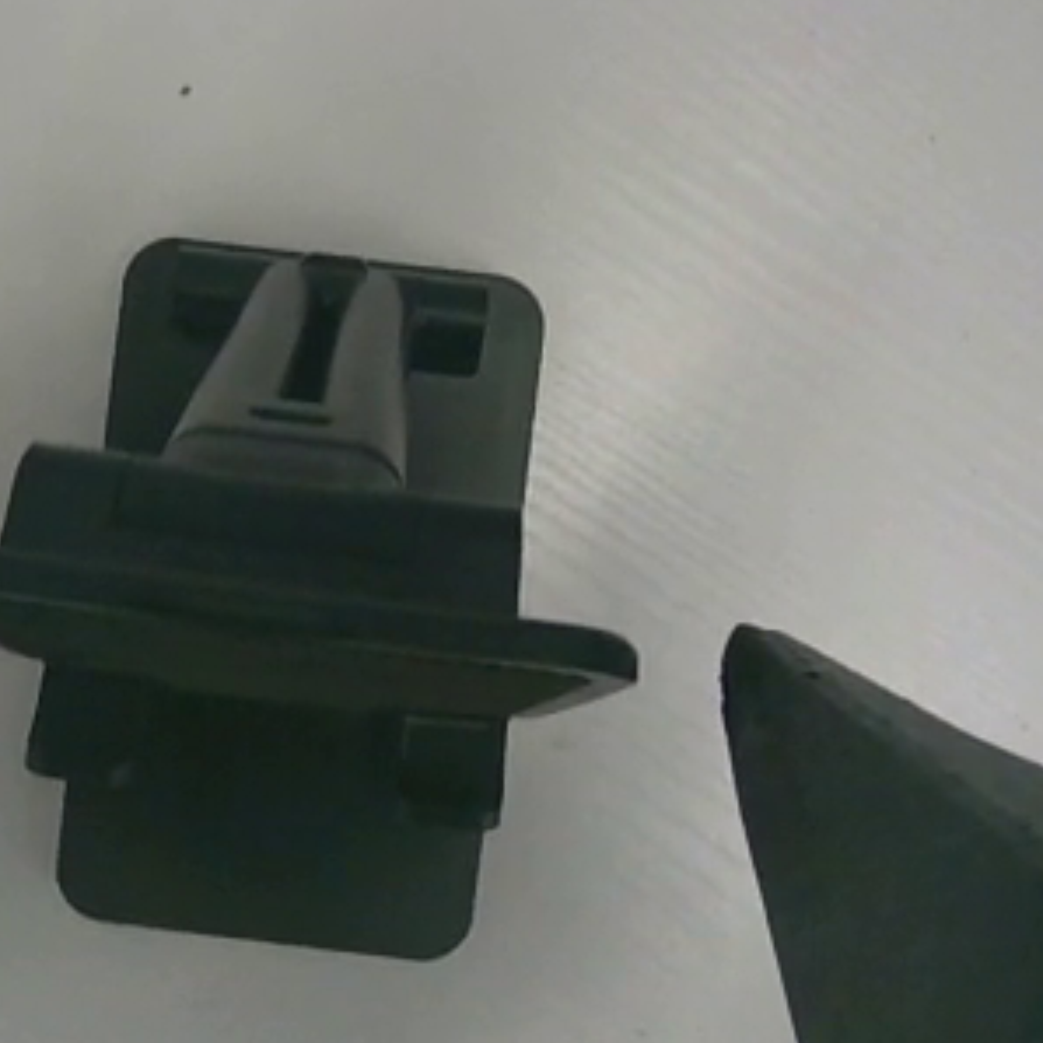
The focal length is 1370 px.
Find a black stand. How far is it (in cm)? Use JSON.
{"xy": [264, 593], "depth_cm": 11.9}
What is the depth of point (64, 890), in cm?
23.2
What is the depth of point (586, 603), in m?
0.23
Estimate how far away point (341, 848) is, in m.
0.23
